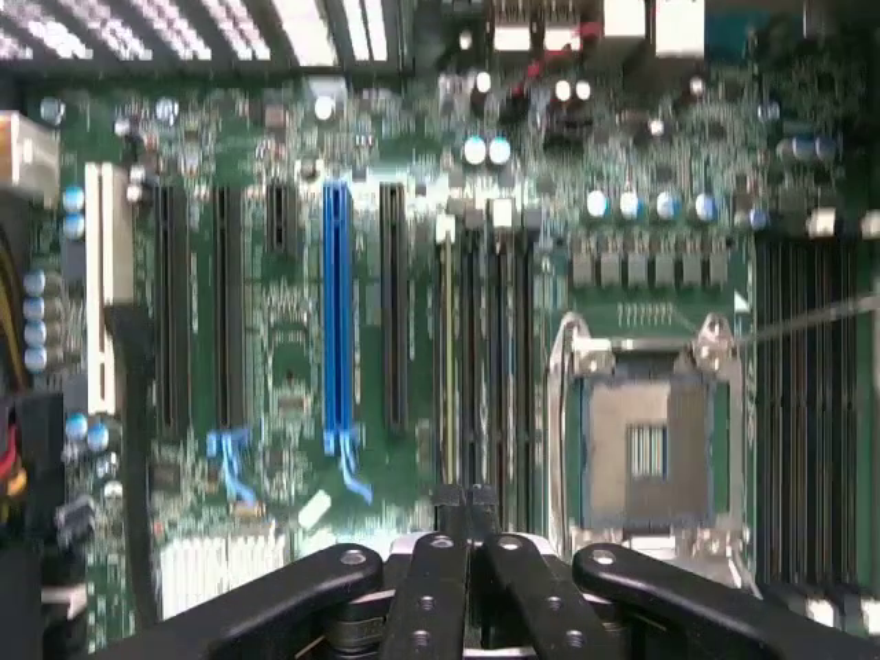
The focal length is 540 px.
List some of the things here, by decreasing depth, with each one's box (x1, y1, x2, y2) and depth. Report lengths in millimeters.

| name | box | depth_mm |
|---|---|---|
| black memory slot | [514, 230, 535, 528] | 204 |
| black memory slot | [432, 243, 454, 483] | 203 |
| green computer motherboard | [33, 50, 873, 646] | 203 |
| black memory slot | [459, 230, 483, 485] | 203 |
| black memory slot | [485, 232, 514, 527] | 202 |
| black expansion slot | [380, 183, 410, 433] | 199 |
| black expansion slot | [154, 186, 191, 440] | 198 |
| black expansion slot | [265, 182, 298, 257] | 197 |
| black expansion slot | [212, 187, 245, 428] | 197 |
| white finned heatsink | [160, 531, 289, 619] | 195 |
| silver cylindrical capacitor | [23, 297, 63, 323] | 194 |
| silver cylindrical capacitor | [65, 412, 88, 443] | 193 |
| silver cylindrical capacitor | [87, 424, 110, 454] | 193 |
| silver cylindrical capacitor | [23, 270, 63, 297] | 192 |
| silver cylindrical capacitor | [23, 320, 62, 346] | 192 |
| silver cylindrical capacitor | [23, 346, 63, 374] | 192 |
| blue expansion slot | [323, 182, 373, 502] | 192 |
| white expansion slot | [84, 164, 133, 415] | 187 |

